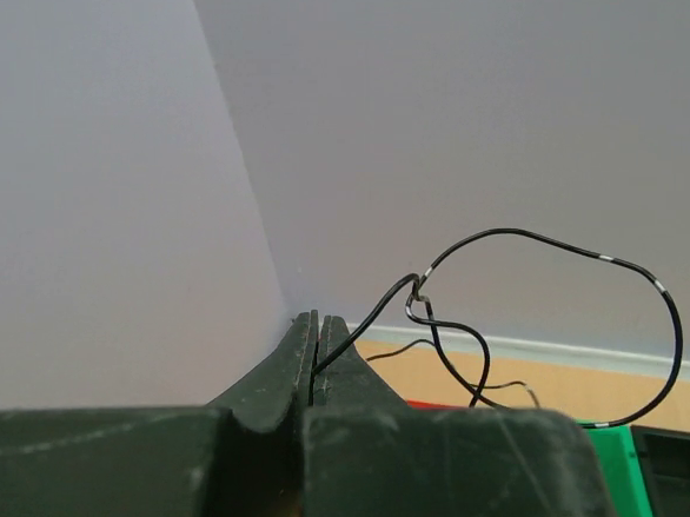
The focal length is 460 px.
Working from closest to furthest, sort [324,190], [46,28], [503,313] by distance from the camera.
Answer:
[46,28] → [324,190] → [503,313]

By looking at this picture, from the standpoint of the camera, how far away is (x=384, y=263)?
66.3 cm

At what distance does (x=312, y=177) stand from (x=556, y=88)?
0.959 ft

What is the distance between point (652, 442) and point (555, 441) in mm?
570

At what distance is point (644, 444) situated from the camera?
0.463 metres

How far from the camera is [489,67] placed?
455 millimetres

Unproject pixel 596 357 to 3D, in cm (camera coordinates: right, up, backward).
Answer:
(35.9, -14.1, -65.3)

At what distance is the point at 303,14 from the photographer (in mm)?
465

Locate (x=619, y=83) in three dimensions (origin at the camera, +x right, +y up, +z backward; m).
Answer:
(0.257, 0.164, -0.434)

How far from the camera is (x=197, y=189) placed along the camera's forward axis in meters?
0.511

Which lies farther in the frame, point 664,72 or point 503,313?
point 503,313

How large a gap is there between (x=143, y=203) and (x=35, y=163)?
11.1cm

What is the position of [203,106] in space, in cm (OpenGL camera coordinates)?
(-15.7, 16.8, -51.1)

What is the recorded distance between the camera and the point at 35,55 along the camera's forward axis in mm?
321

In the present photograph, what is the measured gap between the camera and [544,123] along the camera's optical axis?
1.562ft

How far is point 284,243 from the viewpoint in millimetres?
688

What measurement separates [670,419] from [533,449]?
684 mm

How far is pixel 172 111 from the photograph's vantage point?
46.3 cm

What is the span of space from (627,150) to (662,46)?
0.099m

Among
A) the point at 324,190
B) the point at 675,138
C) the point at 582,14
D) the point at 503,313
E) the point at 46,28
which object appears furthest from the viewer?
the point at 503,313

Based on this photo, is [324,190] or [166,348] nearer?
[166,348]

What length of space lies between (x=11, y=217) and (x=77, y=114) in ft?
0.319

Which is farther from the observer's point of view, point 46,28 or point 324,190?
point 324,190
